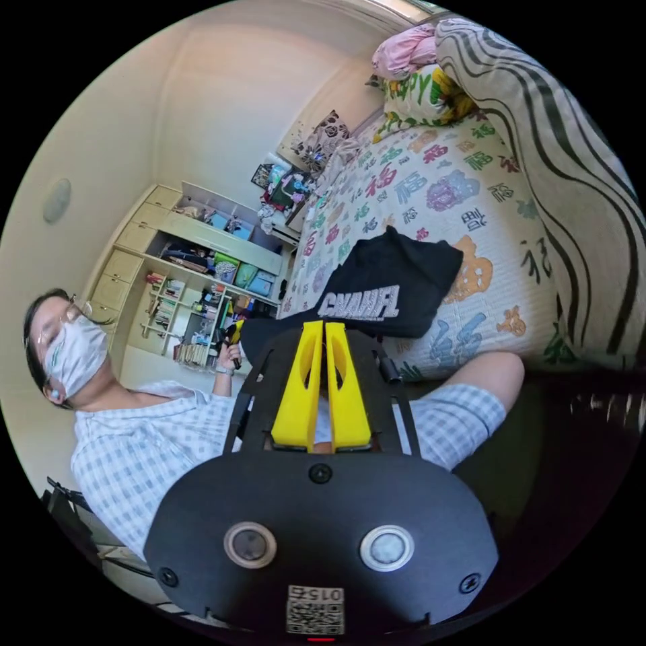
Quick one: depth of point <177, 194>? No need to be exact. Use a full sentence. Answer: From the viewpoint of this photo, point <177, 194> is 236 centimeters away.
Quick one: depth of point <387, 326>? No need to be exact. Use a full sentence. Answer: From the viewpoint of this photo, point <387, 326> is 51 centimeters away.
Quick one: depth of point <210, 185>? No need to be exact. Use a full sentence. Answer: From the viewpoint of this photo, point <210, 185> is 238 centimeters away.
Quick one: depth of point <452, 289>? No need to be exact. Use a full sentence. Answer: From the viewpoint of this photo, point <452, 289> is 44 centimeters away.
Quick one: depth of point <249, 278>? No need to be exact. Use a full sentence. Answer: From the viewpoint of this photo, point <249, 278> is 322 centimeters away.
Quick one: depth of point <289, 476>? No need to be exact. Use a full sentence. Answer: From the viewpoint of this photo, point <289, 476> is 4 centimeters away.
